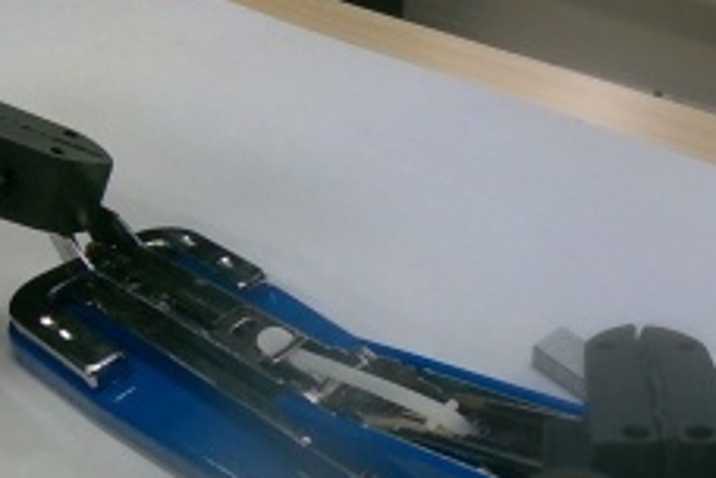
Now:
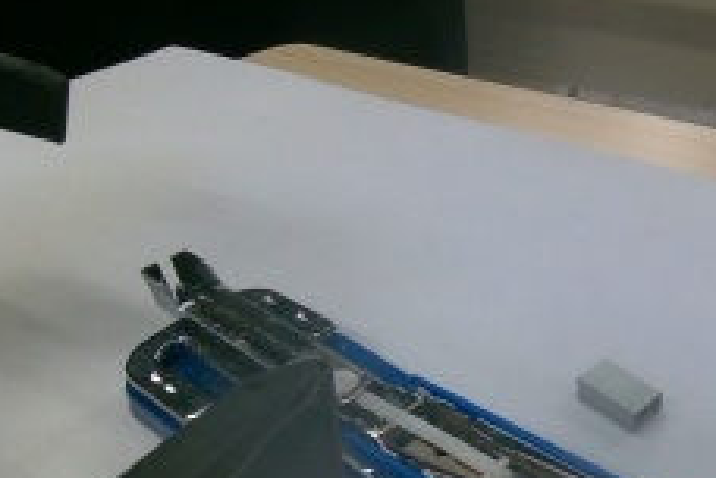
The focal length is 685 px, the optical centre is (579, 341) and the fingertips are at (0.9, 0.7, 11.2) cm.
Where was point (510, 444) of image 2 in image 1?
[463, 390]
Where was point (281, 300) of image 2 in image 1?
[201, 242]
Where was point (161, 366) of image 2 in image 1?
[54, 308]
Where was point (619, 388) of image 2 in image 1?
[576, 358]
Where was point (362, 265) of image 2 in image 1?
[294, 210]
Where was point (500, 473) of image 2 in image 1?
[448, 416]
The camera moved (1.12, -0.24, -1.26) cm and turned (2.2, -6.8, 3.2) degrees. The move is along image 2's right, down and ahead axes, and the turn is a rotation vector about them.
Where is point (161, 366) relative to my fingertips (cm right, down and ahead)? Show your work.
Match in image 1: (54, 308)
Lens distortion: small
Corrected for the turn = (54, 308) rotated by (-2.2, 6.8, -3.2) degrees = (173, 361)
Shift in x = 173 - 161 = 12 px
Pixels from centre = 173 - 579 = -406 px
Depth = (focal length * move right - pixels from centre * move ahead) / shift = (685 * 1.12 - (-406) * (-1.26)) / 12 = (767.2 - 511.56) / 12 = 255.64 / 12 = 21.3 cm
Right of the camera ≈ -13.2 cm
Down from the camera ≈ 0.8 cm
From the fingertips = (right, down, depth) - fingertips = (-13.2, 0.8, 21.3) - (0.9, 0.7, 11.2) = (-14.1, 0.1, 10.1) cm
Is that point where the fingertips would close? no
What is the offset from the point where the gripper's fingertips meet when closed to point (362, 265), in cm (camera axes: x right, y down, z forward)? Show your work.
Match in image 1: (294, 210)
Lens distortion: small
Corrected for the turn = (294, 210) rotated by (-2.2, 6.8, -3.2) degrees = (381, 255)
Shift in x = 381 - 362 = 19 px
Pixels from centre = 381 - 579 = -198 px
Depth = (focal length * move right - pixels from centre * move ahead) / shift = (685 * 1.12 - (-198) * (-1.26)) / 19 = (767.2 - 249.48) / 19 = 517.72 / 19 = 27.2 cm
Right of the camera = (x - centre x) * depth / focal length = (362 - 579) * 27.2 / 685 = -8.6 cm
Down from the camera = (y - centre y) * depth / focal length = (265 - 341) * 27.2 / 685 = -3.0 cm
From the fingertips = (right, down, depth) - fingertips = (-8.6, -3.0, 27.2) - (0.9, 0.7, 11.2) = (-9.5, -3.7, 16.0) cm
Is that point where the fingertips would close? no
